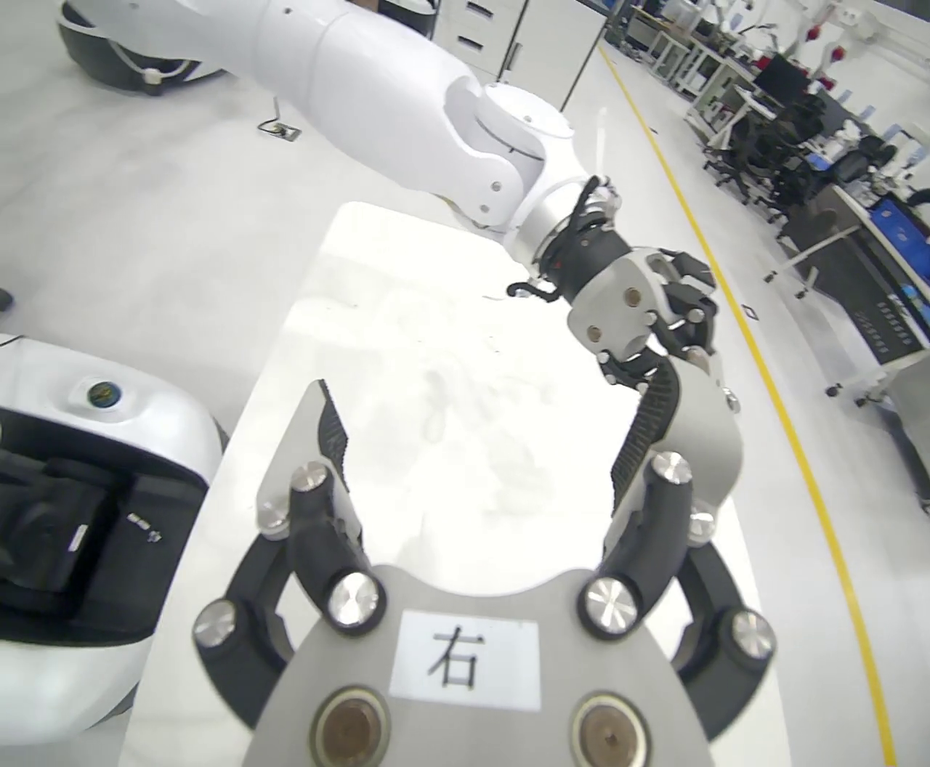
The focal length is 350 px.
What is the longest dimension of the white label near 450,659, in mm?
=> 23 millimetres end to end.
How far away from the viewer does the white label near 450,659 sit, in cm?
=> Its depth is about 5.3 centimetres.
